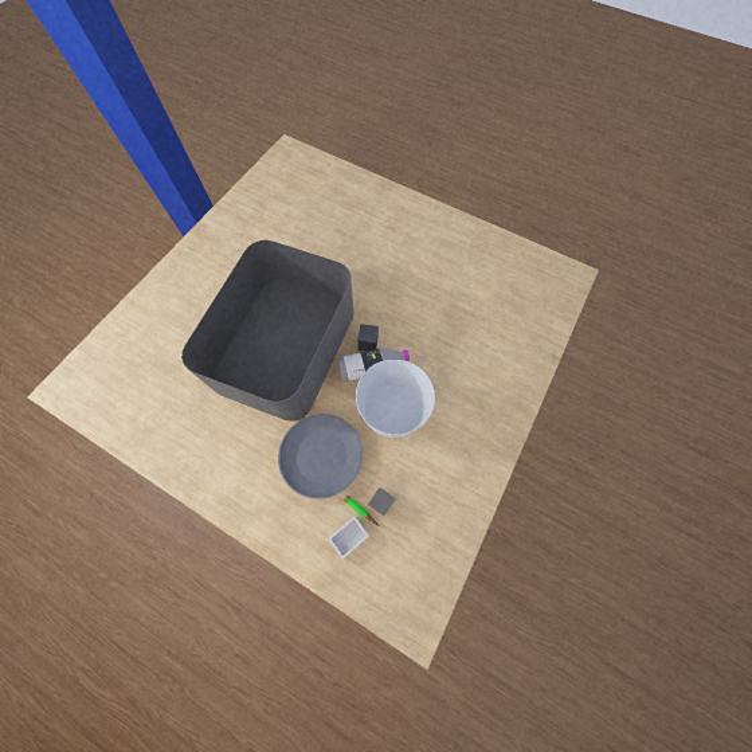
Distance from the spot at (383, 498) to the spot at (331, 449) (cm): 18.0 centimetres
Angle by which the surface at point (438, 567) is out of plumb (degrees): 90 degrees
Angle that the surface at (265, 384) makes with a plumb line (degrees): 90 degrees
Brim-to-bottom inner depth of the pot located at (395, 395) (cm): 11.9 centimetres
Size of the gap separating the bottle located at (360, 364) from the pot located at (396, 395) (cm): 1.9 centimetres
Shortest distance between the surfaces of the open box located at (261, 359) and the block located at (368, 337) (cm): 4.2 centimetres
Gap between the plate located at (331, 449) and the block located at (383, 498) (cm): 5.8 centimetres
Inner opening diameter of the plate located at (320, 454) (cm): 19.5 centimetres
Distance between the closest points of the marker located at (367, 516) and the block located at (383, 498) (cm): 1.3 centimetres
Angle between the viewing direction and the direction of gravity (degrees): 21 degrees
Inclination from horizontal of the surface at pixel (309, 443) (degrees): 1 degree
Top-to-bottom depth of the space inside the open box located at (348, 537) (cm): 2.0 centimetres
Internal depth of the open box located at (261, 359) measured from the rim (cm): 16.2 centimetres
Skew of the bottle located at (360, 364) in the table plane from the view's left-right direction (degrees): 14 degrees
